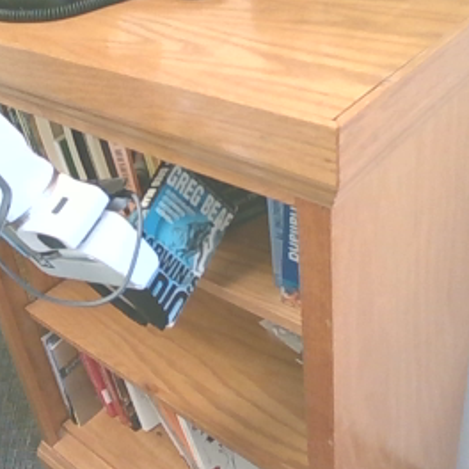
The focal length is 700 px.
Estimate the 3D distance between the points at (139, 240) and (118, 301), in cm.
13.8
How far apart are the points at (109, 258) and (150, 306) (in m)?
0.14
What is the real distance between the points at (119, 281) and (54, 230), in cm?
8.7
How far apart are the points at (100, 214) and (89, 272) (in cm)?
9.2
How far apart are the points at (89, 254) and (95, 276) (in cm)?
7.4
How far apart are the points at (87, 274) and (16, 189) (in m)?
0.13
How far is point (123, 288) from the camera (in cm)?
74.1
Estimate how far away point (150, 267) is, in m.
0.68
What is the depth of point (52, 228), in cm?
65.5
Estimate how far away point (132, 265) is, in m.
0.67
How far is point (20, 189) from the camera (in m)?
0.66
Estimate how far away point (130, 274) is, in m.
0.66
